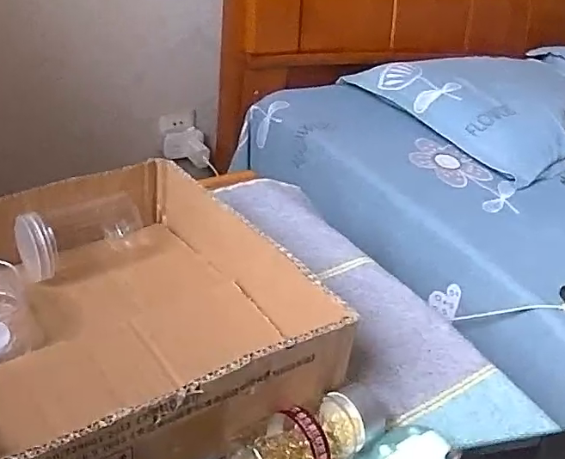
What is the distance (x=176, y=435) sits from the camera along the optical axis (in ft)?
1.044

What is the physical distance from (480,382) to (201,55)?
1.037 metres

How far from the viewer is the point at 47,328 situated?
0.422 meters

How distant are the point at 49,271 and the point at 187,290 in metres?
0.105

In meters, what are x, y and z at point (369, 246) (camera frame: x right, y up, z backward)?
(0.135, -0.023, -0.994)

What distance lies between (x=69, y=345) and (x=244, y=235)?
14.5 cm

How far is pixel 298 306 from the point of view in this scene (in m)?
0.423

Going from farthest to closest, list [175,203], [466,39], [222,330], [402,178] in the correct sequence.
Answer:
[466,39], [402,178], [175,203], [222,330]

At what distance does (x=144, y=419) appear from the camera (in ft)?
0.970

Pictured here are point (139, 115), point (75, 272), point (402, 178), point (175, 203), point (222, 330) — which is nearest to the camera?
point (222, 330)

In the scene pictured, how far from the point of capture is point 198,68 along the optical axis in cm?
134.3

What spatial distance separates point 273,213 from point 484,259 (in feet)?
1.177

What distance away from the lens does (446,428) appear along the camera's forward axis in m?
0.417

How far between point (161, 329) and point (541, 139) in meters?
0.925

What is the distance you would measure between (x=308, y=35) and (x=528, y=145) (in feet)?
1.497

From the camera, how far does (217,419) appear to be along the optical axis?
0.334 m

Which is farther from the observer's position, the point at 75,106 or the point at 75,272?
the point at 75,106

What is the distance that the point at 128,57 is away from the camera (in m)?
1.234

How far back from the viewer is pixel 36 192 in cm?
47.4

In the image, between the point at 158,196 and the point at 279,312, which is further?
the point at 158,196

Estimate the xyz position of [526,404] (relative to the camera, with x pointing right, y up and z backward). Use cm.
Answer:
(18.9, -12.0, -44.8)

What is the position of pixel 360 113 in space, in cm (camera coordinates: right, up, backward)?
(14.9, 21.6, -117.9)

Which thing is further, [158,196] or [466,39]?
[466,39]
